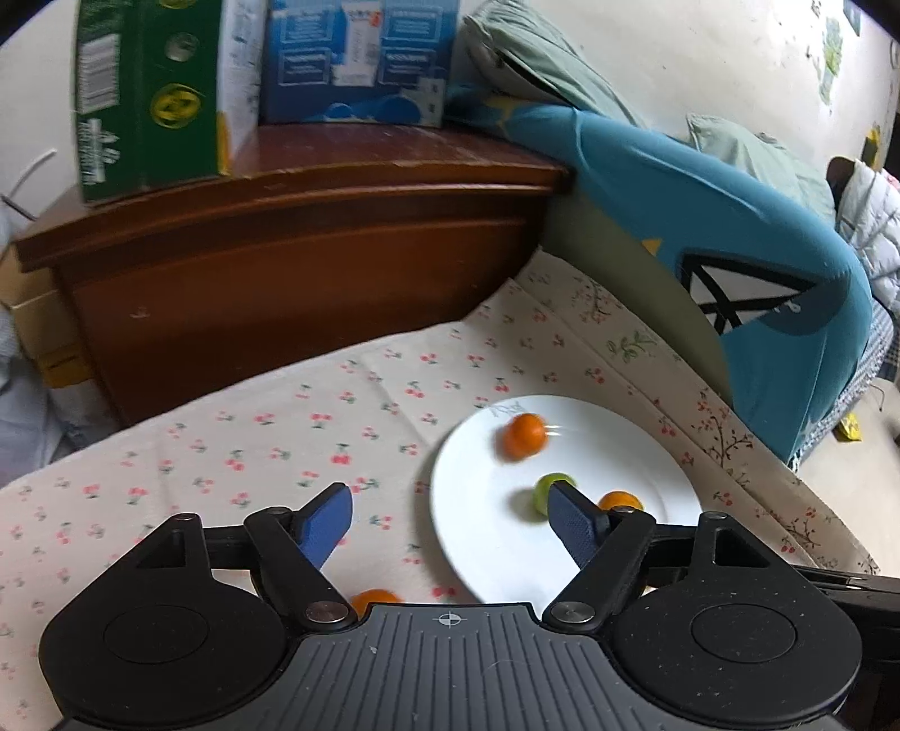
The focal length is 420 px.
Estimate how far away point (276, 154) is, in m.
0.287
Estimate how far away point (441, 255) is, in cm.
37.9
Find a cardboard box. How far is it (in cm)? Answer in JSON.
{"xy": [338, 59], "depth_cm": 38.6}
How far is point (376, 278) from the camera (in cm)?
36.4
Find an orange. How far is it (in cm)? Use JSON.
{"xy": [523, 437], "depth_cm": 29.8}
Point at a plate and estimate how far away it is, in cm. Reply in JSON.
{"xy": [501, 546], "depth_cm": 25.1}
